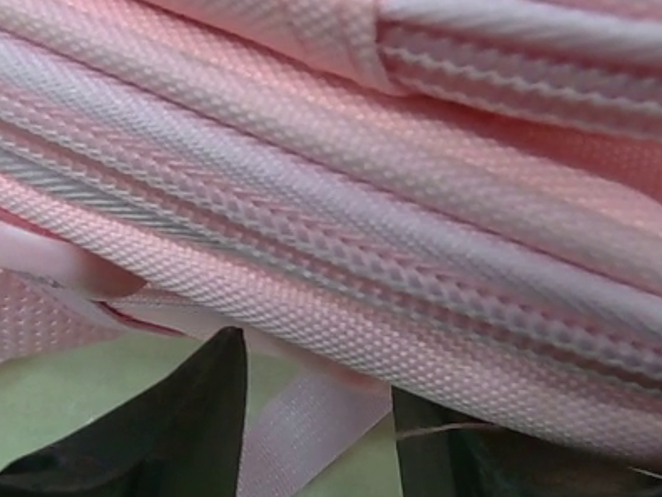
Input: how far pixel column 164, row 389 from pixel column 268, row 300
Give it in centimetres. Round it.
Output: 4 centimetres
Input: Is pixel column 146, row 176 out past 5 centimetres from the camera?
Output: yes
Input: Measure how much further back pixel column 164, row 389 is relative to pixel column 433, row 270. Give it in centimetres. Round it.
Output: 4 centimetres
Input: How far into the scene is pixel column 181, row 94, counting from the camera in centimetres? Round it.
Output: 7 centimetres
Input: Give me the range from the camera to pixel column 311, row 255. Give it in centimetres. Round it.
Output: 7 centimetres
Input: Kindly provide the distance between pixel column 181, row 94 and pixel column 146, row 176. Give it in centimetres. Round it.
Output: 1 centimetre
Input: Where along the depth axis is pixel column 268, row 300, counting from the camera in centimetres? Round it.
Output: 8 centimetres
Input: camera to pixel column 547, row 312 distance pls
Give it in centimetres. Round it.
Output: 7 centimetres
